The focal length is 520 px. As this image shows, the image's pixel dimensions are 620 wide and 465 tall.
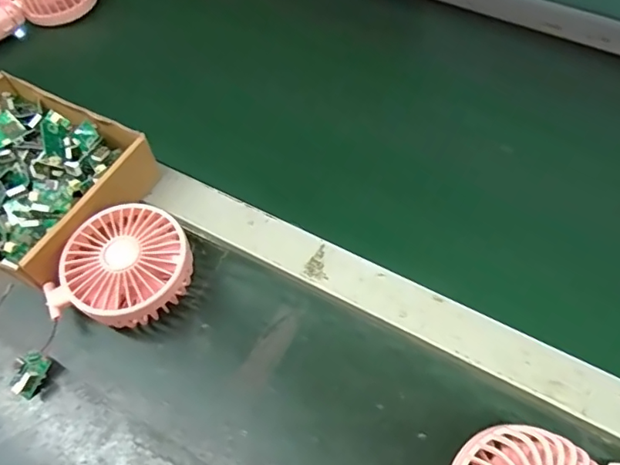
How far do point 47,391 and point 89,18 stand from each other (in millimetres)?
448

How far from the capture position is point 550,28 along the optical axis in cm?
53.9

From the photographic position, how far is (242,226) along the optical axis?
0.424 meters

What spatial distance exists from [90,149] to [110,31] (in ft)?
0.938

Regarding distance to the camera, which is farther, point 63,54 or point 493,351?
point 63,54

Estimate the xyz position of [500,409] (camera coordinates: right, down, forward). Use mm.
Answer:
(129, 119, 347)

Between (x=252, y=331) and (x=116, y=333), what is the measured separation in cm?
10.0

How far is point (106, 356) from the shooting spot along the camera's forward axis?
0.379m

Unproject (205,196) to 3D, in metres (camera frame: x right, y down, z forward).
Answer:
(-0.089, -0.031, 0.444)

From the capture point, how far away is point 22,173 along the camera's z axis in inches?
15.78

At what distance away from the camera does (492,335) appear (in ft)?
1.212

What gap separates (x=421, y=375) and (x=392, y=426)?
0.128ft

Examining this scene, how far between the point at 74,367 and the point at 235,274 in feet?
0.430

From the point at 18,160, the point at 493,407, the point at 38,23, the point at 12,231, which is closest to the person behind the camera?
the point at 493,407

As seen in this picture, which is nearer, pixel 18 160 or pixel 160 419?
pixel 160 419

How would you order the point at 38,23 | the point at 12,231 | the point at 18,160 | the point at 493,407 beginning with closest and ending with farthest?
the point at 493,407 → the point at 12,231 → the point at 18,160 → the point at 38,23

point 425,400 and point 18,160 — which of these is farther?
point 18,160

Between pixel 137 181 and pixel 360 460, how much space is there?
0.898 ft

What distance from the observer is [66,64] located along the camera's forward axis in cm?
61.4

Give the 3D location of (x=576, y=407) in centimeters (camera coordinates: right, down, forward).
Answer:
(17.8, 11.7, 34.3)

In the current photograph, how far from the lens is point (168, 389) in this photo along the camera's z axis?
0.365 meters

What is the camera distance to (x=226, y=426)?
13.79 inches

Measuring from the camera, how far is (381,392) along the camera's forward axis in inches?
14.16
